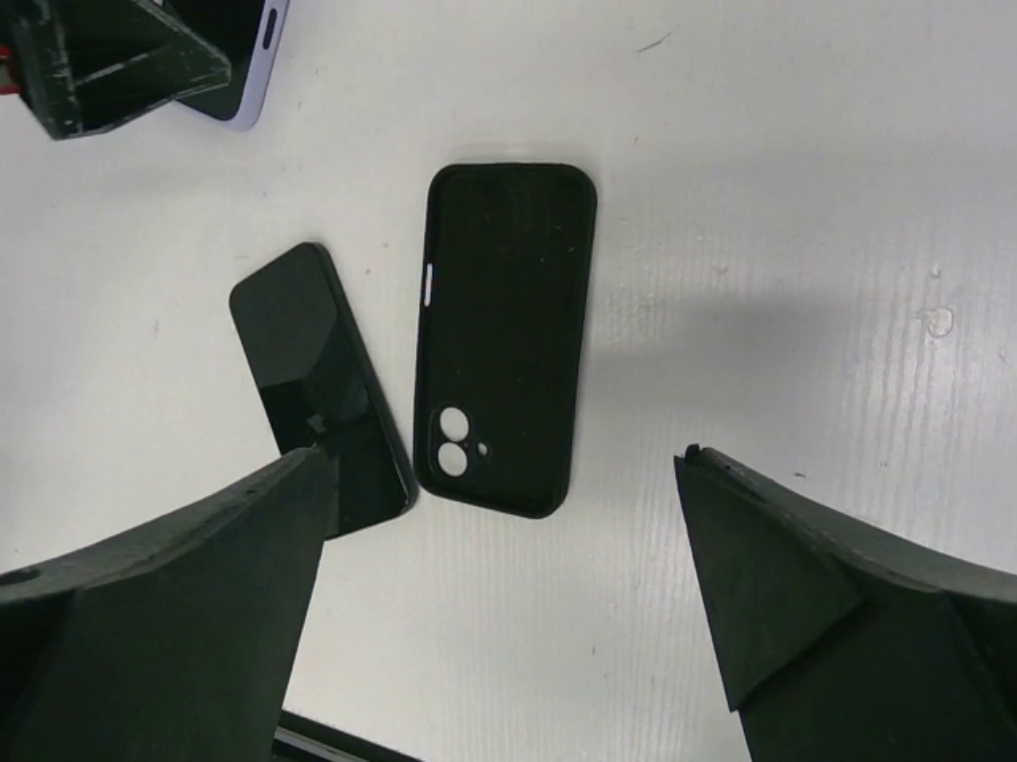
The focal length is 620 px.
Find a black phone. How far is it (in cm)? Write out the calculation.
Position in the image: (305, 350)
Edge pixels: (271, 262), (370, 524)
Size in the image = sqrt((370 - 271)**2 + (524 - 262)**2) = 280 px
Actual size ~ 14.5 cm
Distance = focal length * actual size / size in the image = 620 * 14.5 / 280 = 32.1 cm
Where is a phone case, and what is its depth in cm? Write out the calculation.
Position in the image: (510, 226)
Edge pixels: (484, 506), (516, 163)
Size in the image = sqrt((516 - 484)**2 + (506 - 163)**2) = 344 px
Actual size ~ 15.2 cm
Distance = focal length * actual size / size in the image = 620 * 15.2 / 344 = 27.4 cm
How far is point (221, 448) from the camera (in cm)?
36.0
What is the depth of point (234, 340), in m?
0.345
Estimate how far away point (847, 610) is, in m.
0.077
